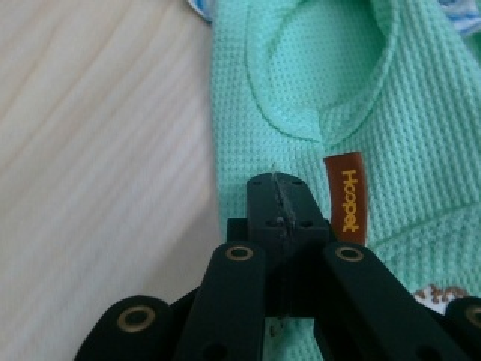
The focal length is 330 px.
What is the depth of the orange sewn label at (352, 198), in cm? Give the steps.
Real span ≈ 1.0 cm
Edges: (330, 201), (366, 197)
Apparent span = √((366 - 330)² + (201 - 197)²) = 36 px
Depth = focal length · real span / apparent span = 330 · 1.0 / 36 = 9.2 cm
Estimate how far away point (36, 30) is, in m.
0.132
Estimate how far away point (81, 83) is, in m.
0.126
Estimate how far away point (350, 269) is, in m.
0.064
